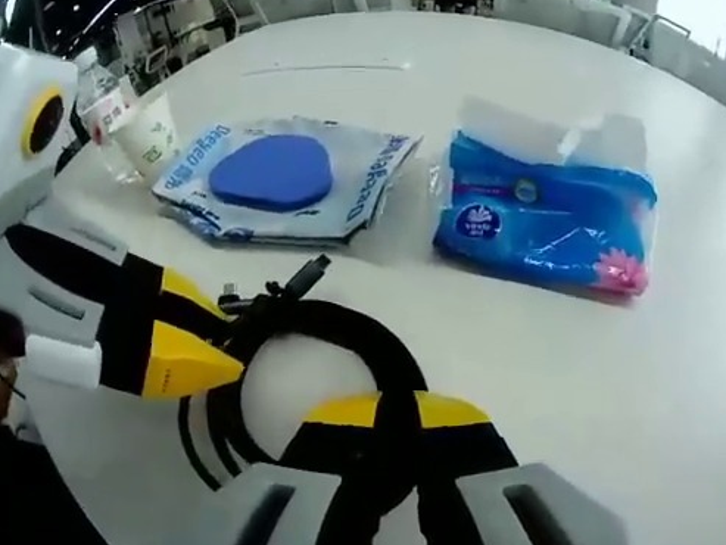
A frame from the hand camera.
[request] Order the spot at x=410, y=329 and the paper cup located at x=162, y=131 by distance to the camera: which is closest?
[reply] The spot at x=410, y=329.
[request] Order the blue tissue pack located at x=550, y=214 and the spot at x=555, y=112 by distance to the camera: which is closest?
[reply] The blue tissue pack located at x=550, y=214.
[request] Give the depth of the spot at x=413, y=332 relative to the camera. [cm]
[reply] 15.8 centimeters.
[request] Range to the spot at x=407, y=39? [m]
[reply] 0.479 meters.
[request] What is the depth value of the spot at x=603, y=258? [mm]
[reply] 139 millimeters.
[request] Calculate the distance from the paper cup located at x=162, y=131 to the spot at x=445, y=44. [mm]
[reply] 485 millimeters.
